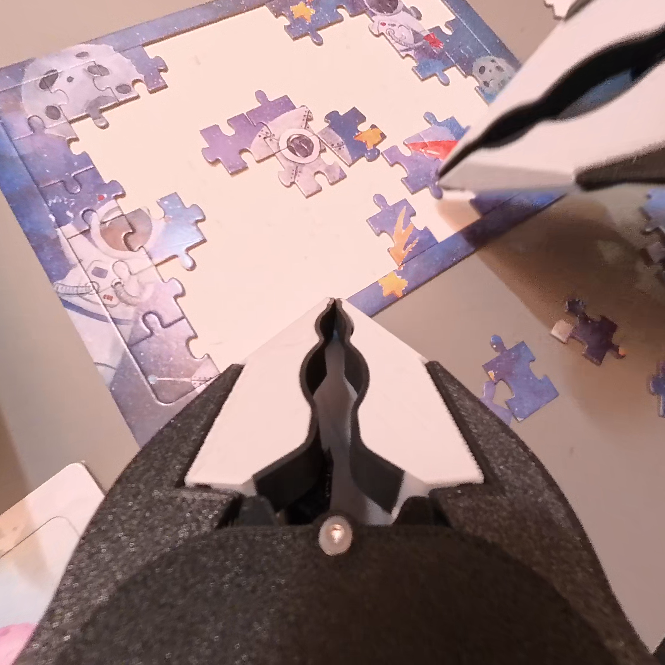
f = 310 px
Operator: Estimate the distance from the camera to point (498, 302). Reply in plain English.
Robot: I'd say 16.6 cm.
Operator: Estimate the distance from the camera to point (551, 201). Reply in plain English.
Robot: I'd say 18.4 cm.
Operator: Estimate the distance from the camera to point (458, 390). Reply in plain English.
Robot: I'd say 8.6 cm.
